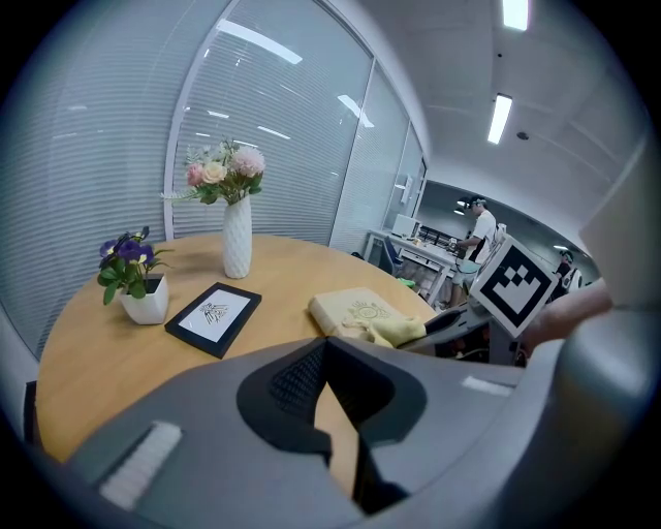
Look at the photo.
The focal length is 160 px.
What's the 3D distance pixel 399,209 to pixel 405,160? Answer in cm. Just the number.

79.1

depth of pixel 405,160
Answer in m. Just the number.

1.929

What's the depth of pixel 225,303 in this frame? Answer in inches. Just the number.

10.4

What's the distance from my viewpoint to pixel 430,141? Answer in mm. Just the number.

2528

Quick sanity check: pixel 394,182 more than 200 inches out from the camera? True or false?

False

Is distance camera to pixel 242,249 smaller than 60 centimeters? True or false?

True

